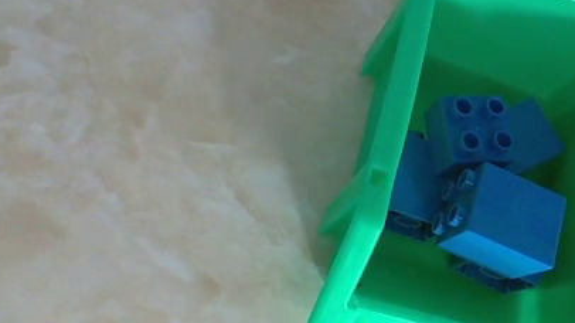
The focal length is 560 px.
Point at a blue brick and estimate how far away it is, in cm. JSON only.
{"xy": [499, 220], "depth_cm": 21.8}
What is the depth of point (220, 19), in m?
0.29
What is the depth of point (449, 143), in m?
0.24
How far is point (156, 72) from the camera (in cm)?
27.5
